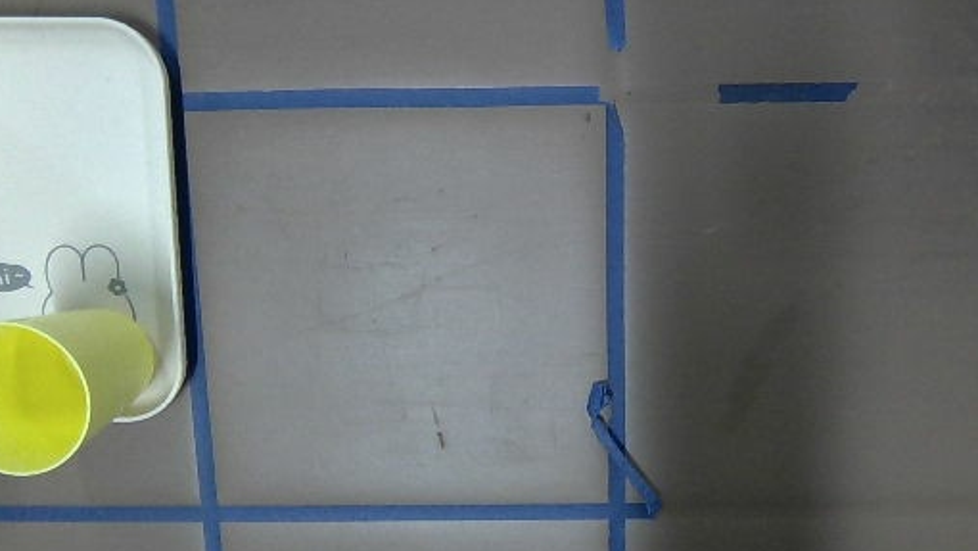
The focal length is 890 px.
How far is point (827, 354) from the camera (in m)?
0.501
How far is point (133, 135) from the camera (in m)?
0.480
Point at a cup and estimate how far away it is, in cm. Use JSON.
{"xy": [52, 392], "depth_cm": 47.8}
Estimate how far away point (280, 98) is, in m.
0.480
